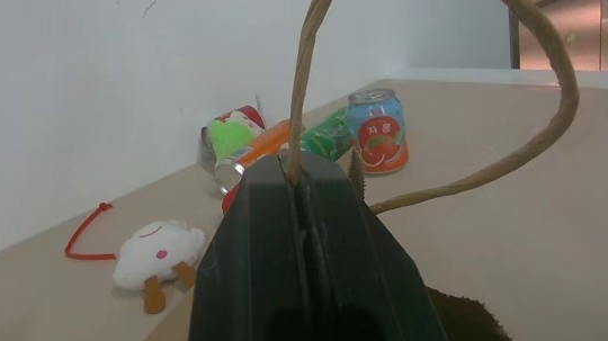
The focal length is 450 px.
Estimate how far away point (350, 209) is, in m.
0.07
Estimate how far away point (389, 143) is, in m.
0.51
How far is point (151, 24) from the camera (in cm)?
65.0
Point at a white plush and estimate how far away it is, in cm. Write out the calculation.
Position in the image: (163, 244)
Opposite edges: (116, 267), (204, 235)
Apparent size = √((204 − 116)² + (267 − 235)²) = 94 px
Physical size ≈ 8.7 cm
Depth = focal length × physical size ÷ apparent size = 450 × 8.7 ÷ 94 = 41.6 cm
